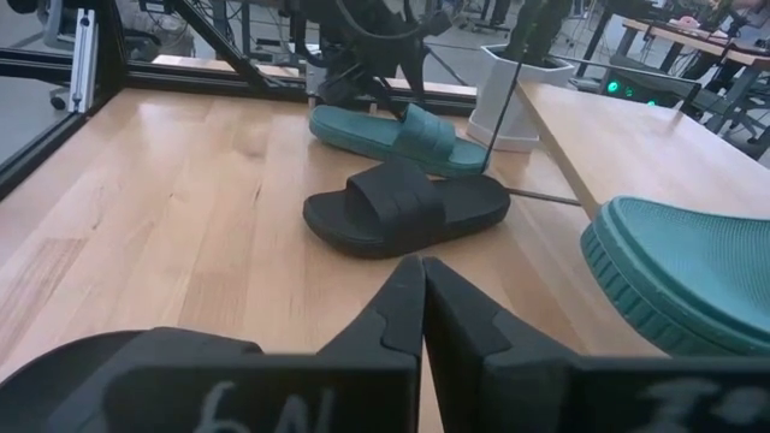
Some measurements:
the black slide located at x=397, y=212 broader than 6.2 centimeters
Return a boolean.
True

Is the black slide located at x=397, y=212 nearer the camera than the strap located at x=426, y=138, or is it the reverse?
black slide

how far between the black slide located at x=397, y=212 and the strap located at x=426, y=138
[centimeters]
18.4

